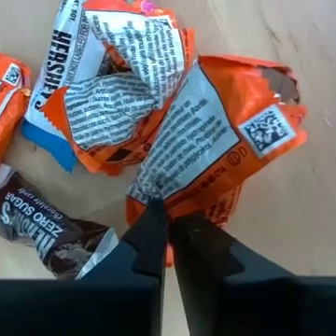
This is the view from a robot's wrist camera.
(1) How far does the orange wrapper at pixel (224, 140) sit to either side of the jaws?
Solution: 1.0 cm right.
(2) Self-check: in my camera frame, up or down to aim at the orange wrapper at pixel (224, 140)?
Solution: Up.
